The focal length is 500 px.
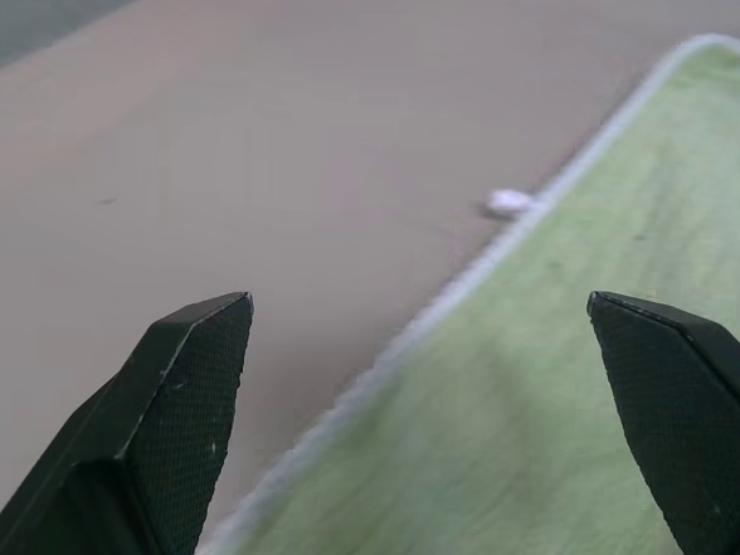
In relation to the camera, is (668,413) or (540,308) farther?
(540,308)

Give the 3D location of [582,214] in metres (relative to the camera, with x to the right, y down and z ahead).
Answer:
(0.097, -0.029, 0.224)

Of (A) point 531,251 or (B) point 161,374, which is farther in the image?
(A) point 531,251

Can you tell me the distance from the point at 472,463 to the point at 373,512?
0.03 metres

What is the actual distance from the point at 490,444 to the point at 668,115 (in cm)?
21.3

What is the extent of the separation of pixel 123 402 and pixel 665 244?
0.22 meters

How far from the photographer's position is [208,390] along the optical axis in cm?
8.0

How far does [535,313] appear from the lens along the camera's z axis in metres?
0.19

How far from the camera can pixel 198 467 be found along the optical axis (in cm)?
7.4

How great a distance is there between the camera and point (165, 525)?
0.07 m

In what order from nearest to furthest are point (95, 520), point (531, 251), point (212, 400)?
point (95, 520), point (212, 400), point (531, 251)

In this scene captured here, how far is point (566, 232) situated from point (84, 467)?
0.20 meters

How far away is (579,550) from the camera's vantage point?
0.446 ft

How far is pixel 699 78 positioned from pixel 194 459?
326 millimetres

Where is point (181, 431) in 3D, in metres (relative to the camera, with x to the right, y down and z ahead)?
(-0.026, 0.022, 0.070)

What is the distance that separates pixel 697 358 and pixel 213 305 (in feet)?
0.26

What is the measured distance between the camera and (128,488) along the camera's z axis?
0.06 meters

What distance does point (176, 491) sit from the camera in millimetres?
68

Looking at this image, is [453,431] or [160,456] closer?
[160,456]

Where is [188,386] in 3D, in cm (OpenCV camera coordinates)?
(-2.6, 1.6, 7.2)

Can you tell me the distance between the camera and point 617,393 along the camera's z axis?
9.3 centimetres

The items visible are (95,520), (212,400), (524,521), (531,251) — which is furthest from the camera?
(531,251)

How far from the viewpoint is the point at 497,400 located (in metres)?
0.17
